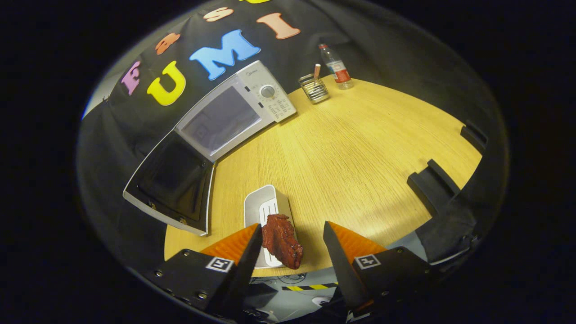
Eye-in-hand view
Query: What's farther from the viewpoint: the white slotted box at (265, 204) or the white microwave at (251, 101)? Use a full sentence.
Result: Comparing the white slotted box at (265, 204) with the white microwave at (251, 101), the object at greater depth is the white microwave.
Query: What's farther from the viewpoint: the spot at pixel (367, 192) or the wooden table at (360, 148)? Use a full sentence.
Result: Comparing the spot at pixel (367, 192) with the wooden table at (360, 148), the object at greater depth is the wooden table at (360, 148).
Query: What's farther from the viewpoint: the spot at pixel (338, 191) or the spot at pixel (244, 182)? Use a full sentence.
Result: Comparing the spot at pixel (338, 191) with the spot at pixel (244, 182), the object at greater depth is the spot at pixel (244, 182).
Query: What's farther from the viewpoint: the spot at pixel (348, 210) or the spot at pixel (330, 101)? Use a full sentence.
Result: Comparing the spot at pixel (348, 210) with the spot at pixel (330, 101), the object at greater depth is the spot at pixel (330, 101).
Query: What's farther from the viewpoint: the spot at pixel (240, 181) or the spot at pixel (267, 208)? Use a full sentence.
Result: Comparing the spot at pixel (240, 181) with the spot at pixel (267, 208), the object at greater depth is the spot at pixel (240, 181).
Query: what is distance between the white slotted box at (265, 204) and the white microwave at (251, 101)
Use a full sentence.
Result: The white slotted box at (265, 204) and the white microwave at (251, 101) are 33.4cm apart.
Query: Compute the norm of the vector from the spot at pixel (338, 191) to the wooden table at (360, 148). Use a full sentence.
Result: The distance separating the spot at pixel (338, 191) and the wooden table at (360, 148) is roughly 10.5cm.
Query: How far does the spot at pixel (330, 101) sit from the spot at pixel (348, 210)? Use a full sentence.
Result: The direct distance between the spot at pixel (348, 210) and the spot at pixel (330, 101) works out to 38.5cm.
